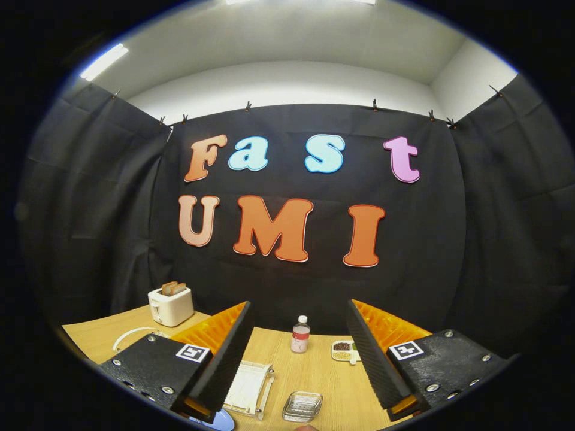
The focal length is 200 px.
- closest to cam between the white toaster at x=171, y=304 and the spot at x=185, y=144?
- the white toaster at x=171, y=304
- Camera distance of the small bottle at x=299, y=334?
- around 520 mm
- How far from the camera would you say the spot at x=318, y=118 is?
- around 889 mm
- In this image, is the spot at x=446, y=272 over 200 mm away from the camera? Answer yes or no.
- yes
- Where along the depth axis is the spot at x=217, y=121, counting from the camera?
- around 1059 mm
